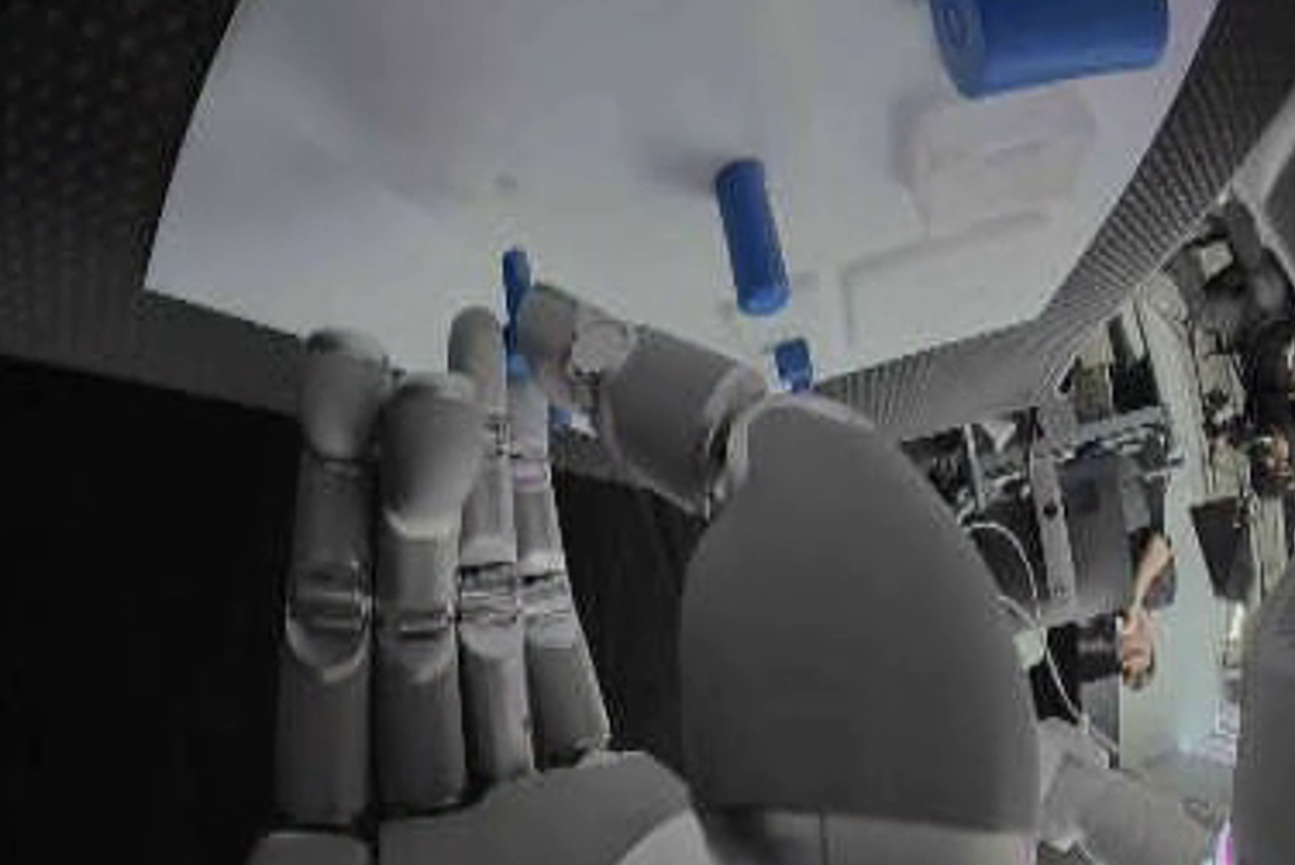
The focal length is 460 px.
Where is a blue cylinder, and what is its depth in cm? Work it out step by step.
Position in the image: (745, 201)
Endpoints: (738, 164), (767, 313)
Size in pixels = √((767 − 738)² + (313 − 164)²) = 152 px
Physical size ≈ 4.1 cm
Distance = focal length × physical size ÷ size in pixels = 460 × 4.1 ÷ 152 = 12.4 cm
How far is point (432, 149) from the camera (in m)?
0.115
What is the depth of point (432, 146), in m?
0.114
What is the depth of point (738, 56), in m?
0.102
